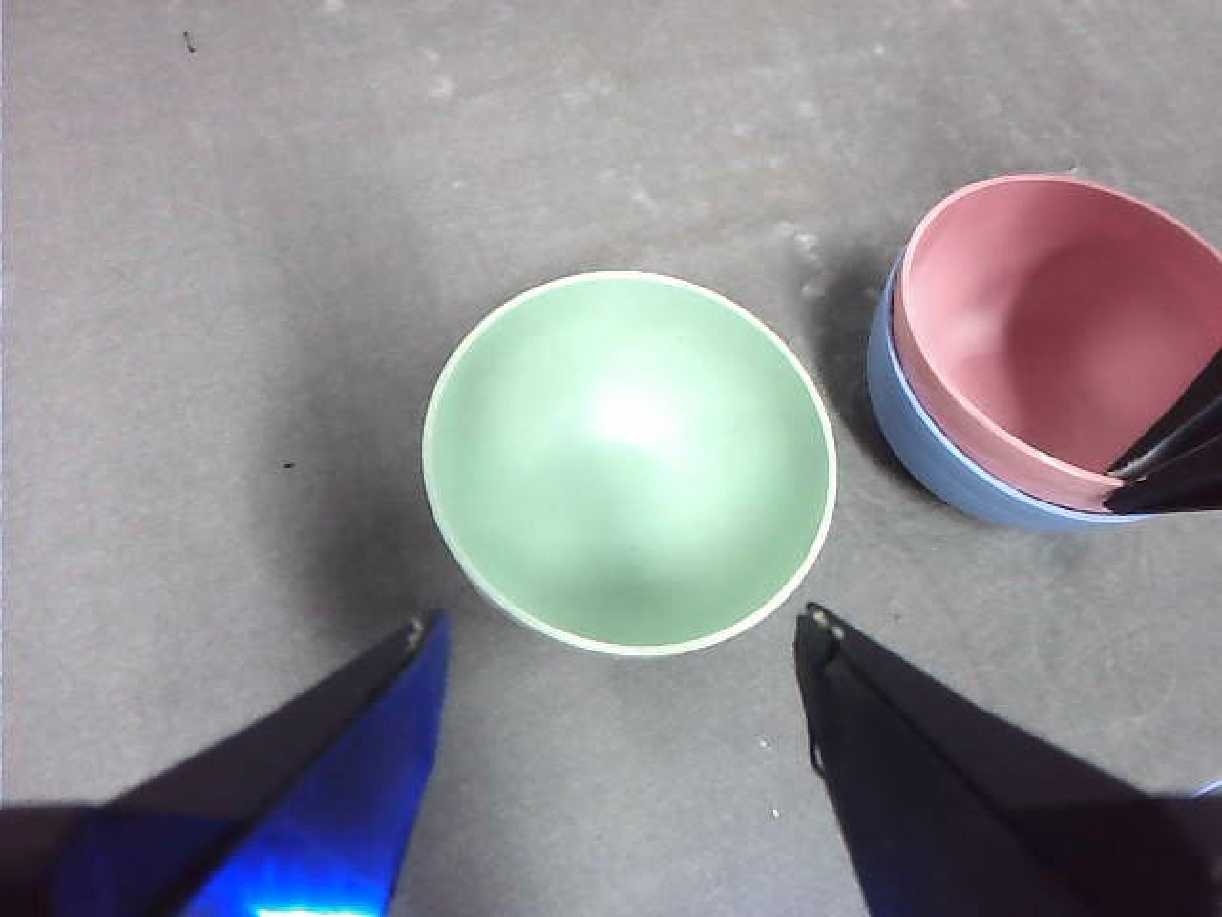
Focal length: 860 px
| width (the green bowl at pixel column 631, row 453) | 146 millimeters |
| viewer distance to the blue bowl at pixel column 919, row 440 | 342 millimeters |
